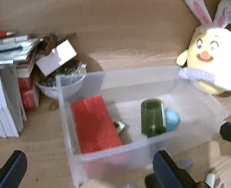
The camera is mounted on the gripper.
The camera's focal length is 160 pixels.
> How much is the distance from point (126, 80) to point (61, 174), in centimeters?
20.2 cm
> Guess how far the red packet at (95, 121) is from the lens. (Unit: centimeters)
24.3 cm
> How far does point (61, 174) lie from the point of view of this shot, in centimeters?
20.0 cm
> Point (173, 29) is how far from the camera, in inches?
15.8 in
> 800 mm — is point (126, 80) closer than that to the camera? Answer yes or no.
yes
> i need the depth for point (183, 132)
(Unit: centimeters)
19.0 cm
